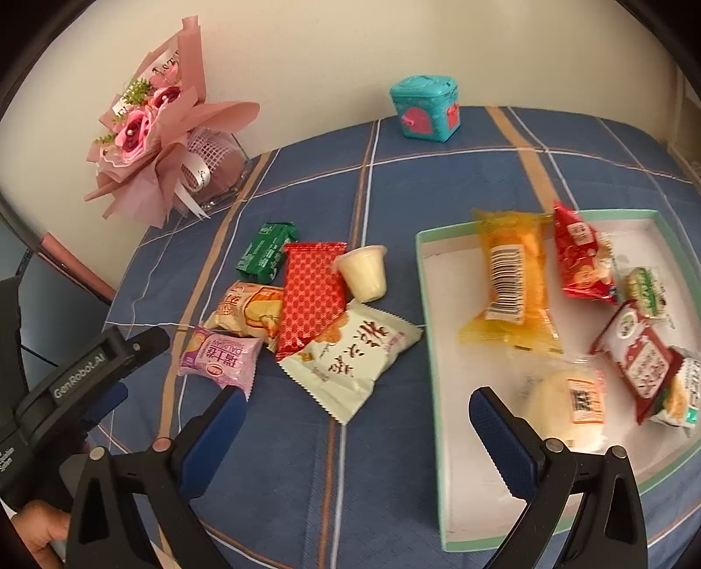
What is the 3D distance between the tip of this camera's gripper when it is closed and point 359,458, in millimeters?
82

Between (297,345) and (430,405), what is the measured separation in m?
0.11

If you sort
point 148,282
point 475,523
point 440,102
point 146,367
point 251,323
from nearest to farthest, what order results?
point 475,523
point 251,323
point 440,102
point 146,367
point 148,282

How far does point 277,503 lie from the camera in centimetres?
16.7

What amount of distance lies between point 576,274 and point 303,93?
1.554 ft

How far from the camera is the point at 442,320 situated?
19.6 centimetres

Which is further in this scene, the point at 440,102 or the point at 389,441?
the point at 440,102

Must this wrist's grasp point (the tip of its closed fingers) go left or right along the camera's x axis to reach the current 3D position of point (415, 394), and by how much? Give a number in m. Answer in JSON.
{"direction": "right", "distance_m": 0.042}

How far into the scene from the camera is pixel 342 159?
0.35 metres

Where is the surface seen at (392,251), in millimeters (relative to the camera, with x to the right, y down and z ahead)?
(35, -51, 242)

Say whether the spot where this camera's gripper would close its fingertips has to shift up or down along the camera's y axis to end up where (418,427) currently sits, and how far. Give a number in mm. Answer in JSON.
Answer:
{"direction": "down", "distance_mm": 46}

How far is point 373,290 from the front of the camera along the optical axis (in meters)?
0.21

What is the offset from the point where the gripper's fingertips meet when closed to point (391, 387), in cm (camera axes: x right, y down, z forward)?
(2.6, 2.1, 5.8)

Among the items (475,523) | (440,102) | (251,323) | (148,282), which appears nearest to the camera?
(475,523)

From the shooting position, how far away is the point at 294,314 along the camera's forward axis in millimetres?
216

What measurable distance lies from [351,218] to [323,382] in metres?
0.18

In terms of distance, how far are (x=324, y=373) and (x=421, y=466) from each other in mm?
93

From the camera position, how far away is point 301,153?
0.40 metres

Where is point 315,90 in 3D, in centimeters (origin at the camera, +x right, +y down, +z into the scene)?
(-6.6, -37.1, 34.7)

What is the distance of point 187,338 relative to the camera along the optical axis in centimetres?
28.4

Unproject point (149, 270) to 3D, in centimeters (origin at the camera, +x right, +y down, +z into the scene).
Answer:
(-41.8, -7.6, 42.9)

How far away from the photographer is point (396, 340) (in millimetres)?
191

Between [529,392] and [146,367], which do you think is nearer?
[529,392]

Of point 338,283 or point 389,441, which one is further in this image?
point 338,283

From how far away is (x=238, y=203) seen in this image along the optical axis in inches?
15.39

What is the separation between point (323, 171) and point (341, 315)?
0.808 ft

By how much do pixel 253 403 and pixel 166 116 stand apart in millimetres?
346
